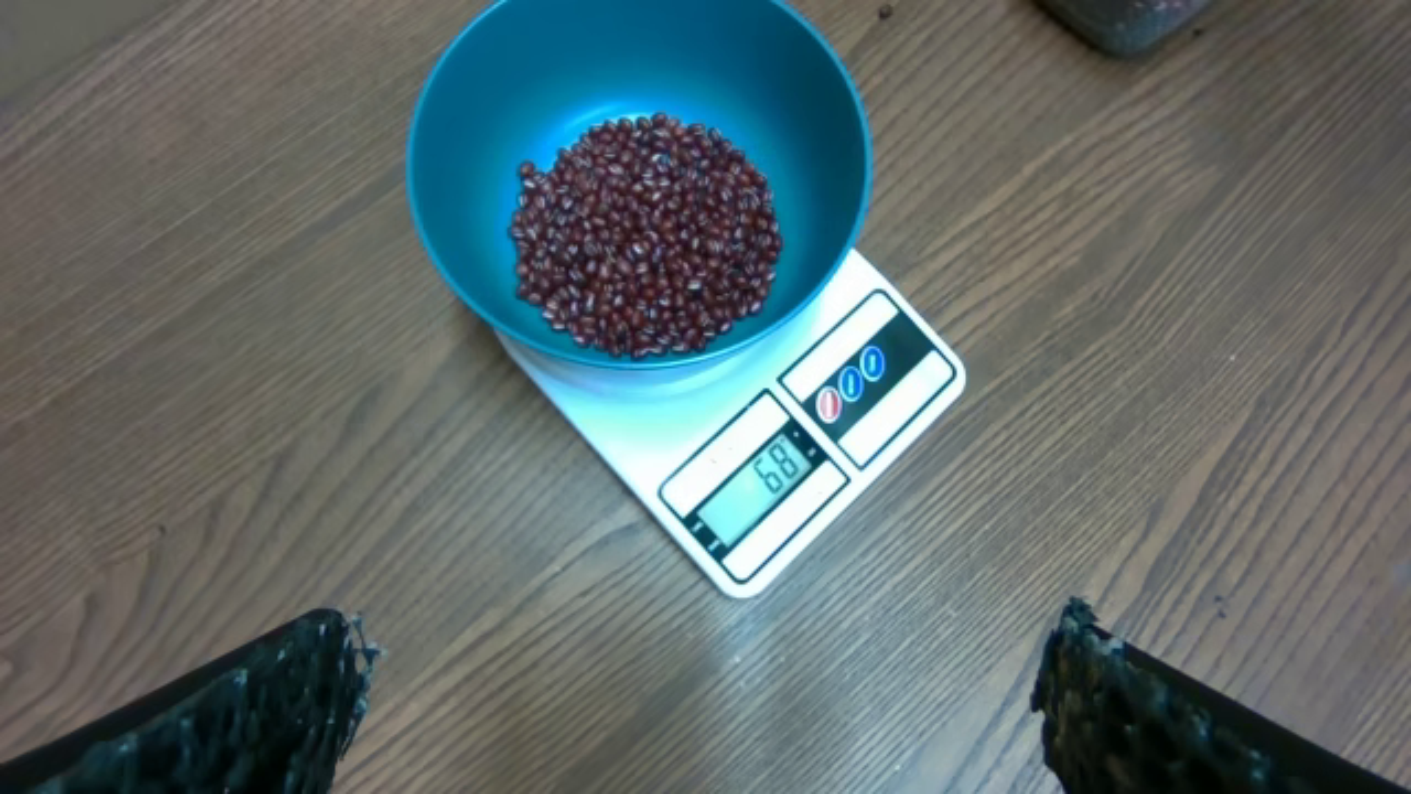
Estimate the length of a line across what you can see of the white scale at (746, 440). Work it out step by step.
Real size: about 14.9 cm
Edge pixels: (620, 475), (863, 260)
Apparent size = sqrt((863 - 620)^2 + (475 - 260)^2) = 324 px
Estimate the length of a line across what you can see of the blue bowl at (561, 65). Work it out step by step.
Real size: about 16.3 cm
Edge pixels: (408, 184), (869, 184)
Apparent size = 869 - 408 = 461 px
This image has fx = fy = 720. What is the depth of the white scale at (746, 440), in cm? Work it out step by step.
Distance = focal length * real size / apparent size = 720 * 14.9 / 324 = 33.1 cm
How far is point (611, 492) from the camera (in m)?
0.324
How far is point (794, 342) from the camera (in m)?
0.323
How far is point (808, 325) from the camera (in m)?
0.325
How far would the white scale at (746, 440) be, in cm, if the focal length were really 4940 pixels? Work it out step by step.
Distance = focal length * real size / apparent size = 4940 * 14.9 / 324 = 227.2 cm
